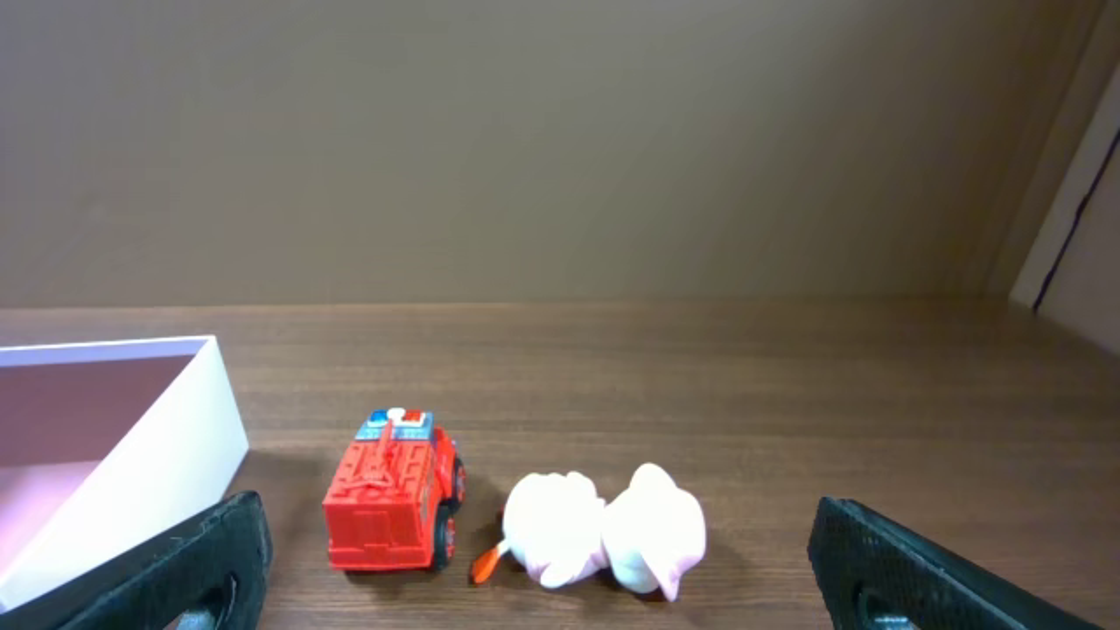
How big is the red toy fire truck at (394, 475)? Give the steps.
Physical span: about 8.5 cm
Edge pixels: (394, 408), (394, 569)
Span in pixels = 569 - 408 = 161 px
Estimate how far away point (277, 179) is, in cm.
58.0
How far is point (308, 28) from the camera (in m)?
0.522
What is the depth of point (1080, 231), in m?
0.584
